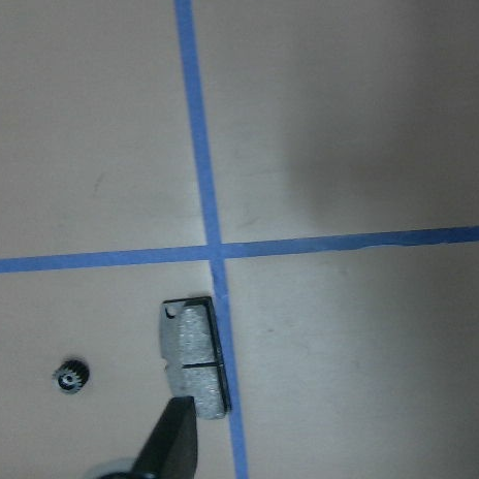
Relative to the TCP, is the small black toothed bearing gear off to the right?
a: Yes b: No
b
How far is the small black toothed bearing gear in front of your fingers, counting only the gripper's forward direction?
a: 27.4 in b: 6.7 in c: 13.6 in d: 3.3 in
b
